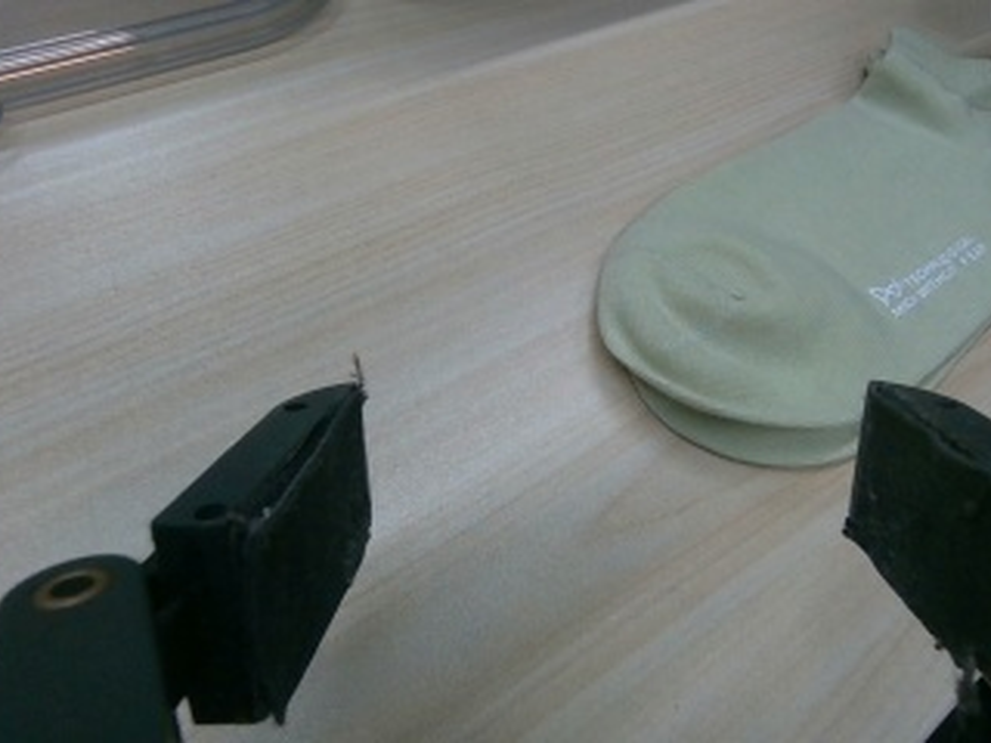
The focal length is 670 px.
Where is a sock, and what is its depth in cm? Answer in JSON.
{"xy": [834, 264], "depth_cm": 18.3}
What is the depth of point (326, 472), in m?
0.080
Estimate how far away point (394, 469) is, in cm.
13.2
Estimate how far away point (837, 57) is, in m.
0.235
